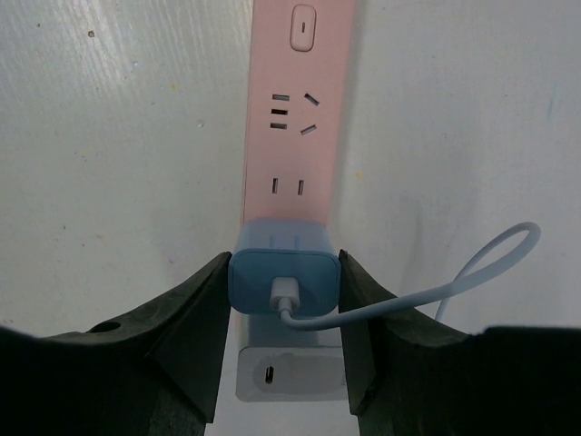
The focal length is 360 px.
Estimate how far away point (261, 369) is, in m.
0.14
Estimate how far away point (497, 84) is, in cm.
19.9
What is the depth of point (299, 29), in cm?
15.3
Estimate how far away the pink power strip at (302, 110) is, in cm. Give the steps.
Real size ≈ 4.3 cm
Edge pixels: (248, 108), (340, 113)
Size in the image = sqrt((340 - 248)^2 + (113 - 108)^2) = 92 px
Depth = focal length * real size / size in the image = 360 * 4.3 / 92 = 16.8 cm
